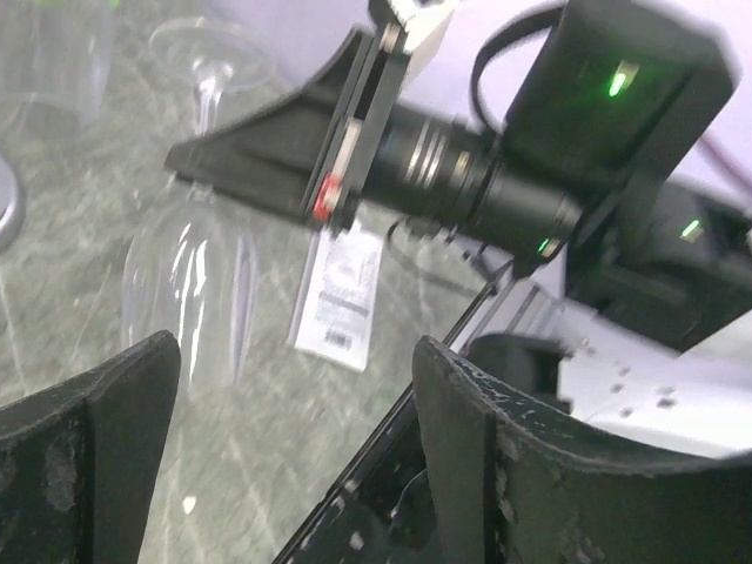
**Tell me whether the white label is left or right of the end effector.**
Right.

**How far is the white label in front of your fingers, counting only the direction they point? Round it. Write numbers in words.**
Eight inches.

